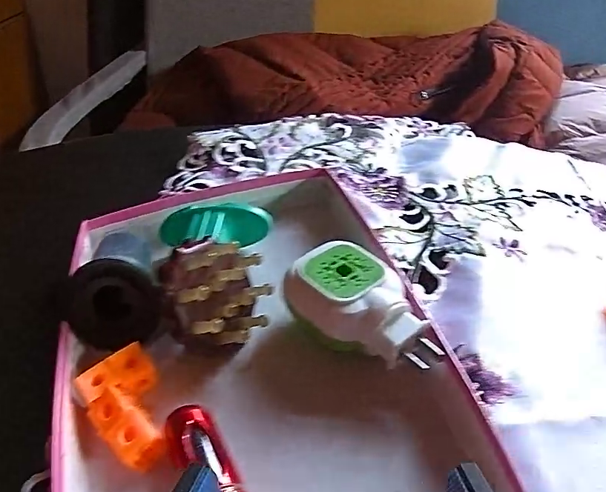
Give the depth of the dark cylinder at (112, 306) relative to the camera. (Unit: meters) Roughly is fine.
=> 0.24 m
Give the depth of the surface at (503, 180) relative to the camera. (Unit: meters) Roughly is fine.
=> 0.40 m
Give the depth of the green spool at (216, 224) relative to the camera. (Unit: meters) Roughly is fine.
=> 0.28 m
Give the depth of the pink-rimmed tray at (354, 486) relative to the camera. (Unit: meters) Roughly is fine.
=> 0.18 m
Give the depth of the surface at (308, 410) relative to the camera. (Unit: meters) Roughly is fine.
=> 0.21 m
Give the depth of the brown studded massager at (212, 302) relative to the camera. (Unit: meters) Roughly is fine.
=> 0.22 m
